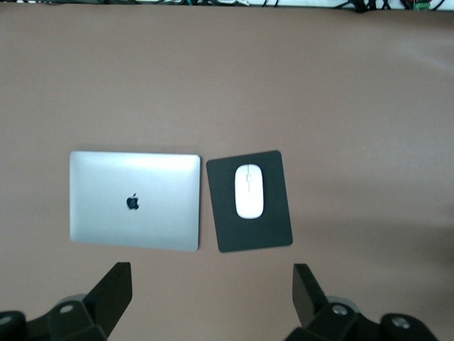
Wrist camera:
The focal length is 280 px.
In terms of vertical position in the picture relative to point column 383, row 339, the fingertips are further up.
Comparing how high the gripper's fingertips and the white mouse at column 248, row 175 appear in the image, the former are lower.
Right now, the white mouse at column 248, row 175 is 0.416 m from the gripper tips.
